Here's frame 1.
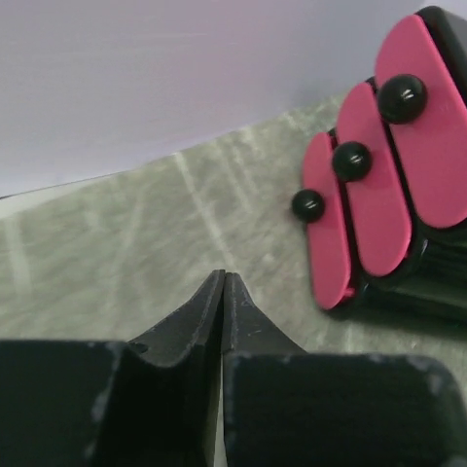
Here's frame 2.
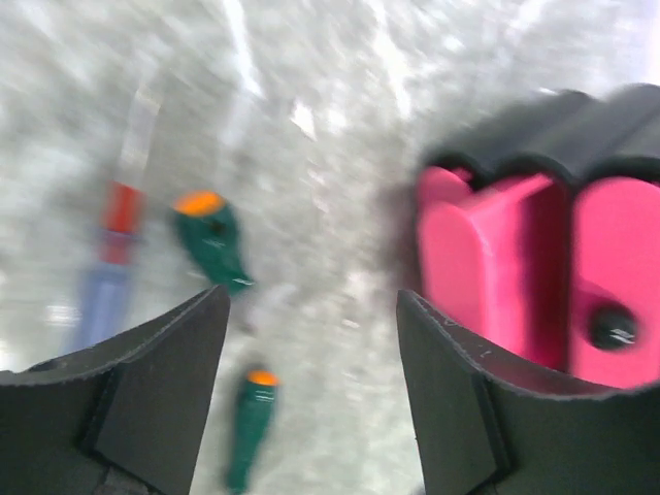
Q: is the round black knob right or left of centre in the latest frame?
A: Right.
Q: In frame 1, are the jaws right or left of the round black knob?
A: Left.
